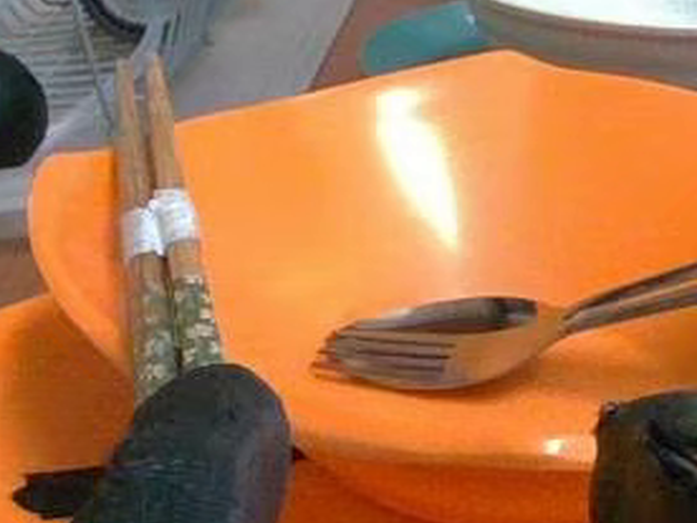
Operator: Find the distance between the spot at pixel 395,400 and the camera. Roughly is fine.
Robot: Approximately 237 mm.
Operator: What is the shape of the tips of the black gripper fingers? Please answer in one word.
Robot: Rounded
Operator: Find out if the spot at pixel 125,337 is farther than 100 mm from the camera
Robot: Yes.
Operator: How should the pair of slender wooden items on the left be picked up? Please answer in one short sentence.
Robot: They should be gripped gently together so that neither one slips or rolls away.
Operator: Estimate the distance between the camera and the spot at pixel 87,266. Roughly is fine.
Robot: It's 195 mm away.
Operator: Let me know the depth of the fork at 453,339. Roughly is fine.
Robot: 240 mm, roughly.
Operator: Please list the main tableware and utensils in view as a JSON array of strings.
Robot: ["orange bowl", "chopsticks", "fork", "spoon"]
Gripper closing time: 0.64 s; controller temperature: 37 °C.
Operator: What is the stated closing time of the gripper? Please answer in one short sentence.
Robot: The stated closing time of the gripper is 0.64 s.
